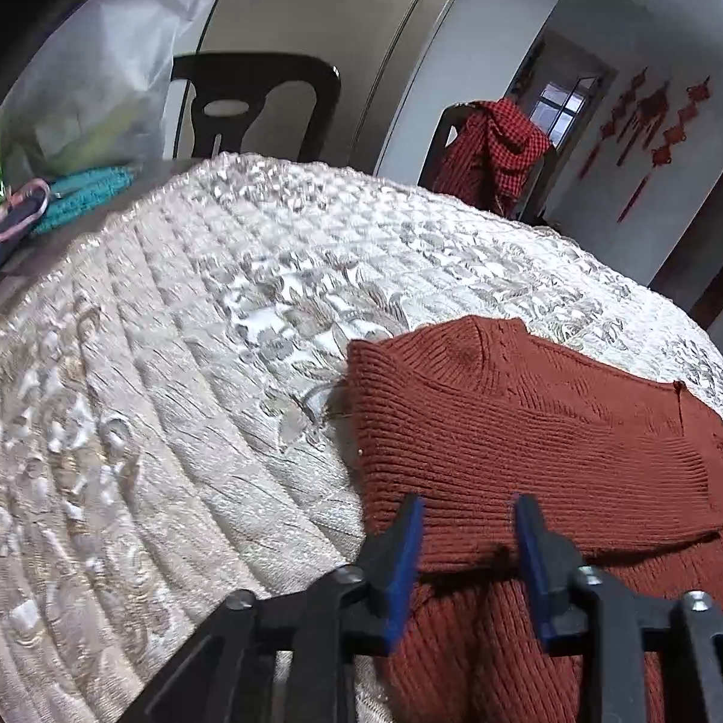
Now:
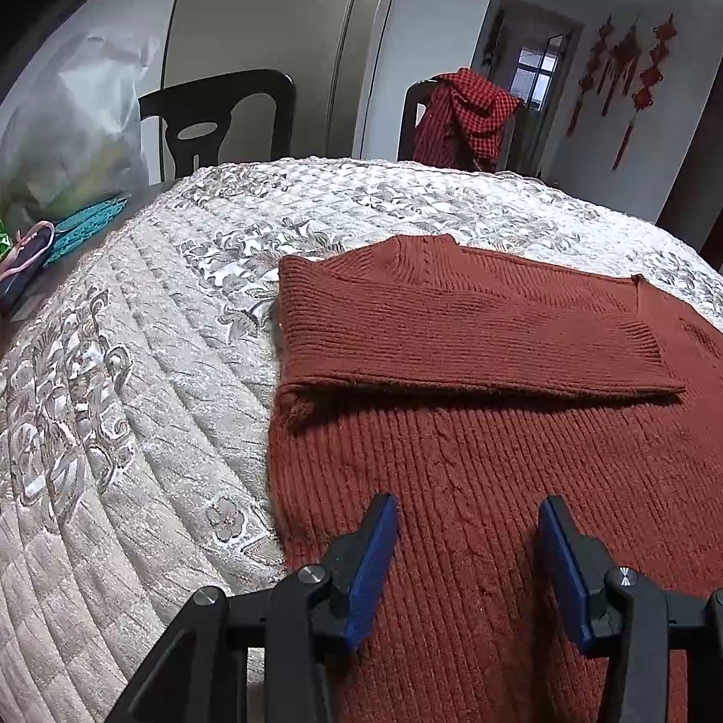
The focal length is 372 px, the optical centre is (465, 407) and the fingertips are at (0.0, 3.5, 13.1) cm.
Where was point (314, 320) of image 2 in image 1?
[410, 458]
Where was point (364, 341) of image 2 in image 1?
[470, 493]
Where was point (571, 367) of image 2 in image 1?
[651, 515]
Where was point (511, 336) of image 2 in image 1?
[603, 480]
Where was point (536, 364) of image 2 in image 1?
[626, 516]
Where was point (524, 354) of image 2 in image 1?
[616, 503]
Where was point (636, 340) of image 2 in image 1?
[691, 472]
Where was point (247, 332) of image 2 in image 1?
[303, 434]
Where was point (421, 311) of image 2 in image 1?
[519, 443]
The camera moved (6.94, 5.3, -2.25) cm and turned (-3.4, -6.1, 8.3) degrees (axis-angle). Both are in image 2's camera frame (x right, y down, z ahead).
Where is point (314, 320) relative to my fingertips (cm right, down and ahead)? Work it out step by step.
Same point in image 1: (410, 458)
Lens distortion: too large to triangulate
Depth: about 16.0 cm
Right of the camera: about -7.0 cm
Down from the camera: about -4.1 cm
From the fingertips = (right, down, depth) - fingertips = (-7.0, -4.1, 16.0) - (0.0, 3.5, 13.1) = (-7.0, -7.6, 2.9) cm
Between the fingers? no
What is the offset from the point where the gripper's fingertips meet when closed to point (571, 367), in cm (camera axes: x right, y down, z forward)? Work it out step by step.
Same point in image 1: (651, 515)
Lens distortion: too large to triangulate
Depth: about 18.9 cm
Right of the camera: about 5.6 cm
Down from the camera: about -2.1 cm
From the fingertips = (right, down, depth) - fingertips = (5.6, -2.1, 18.9) - (0.0, 3.5, 13.1) = (5.6, -5.6, 5.8) cm
Between the fingers? no
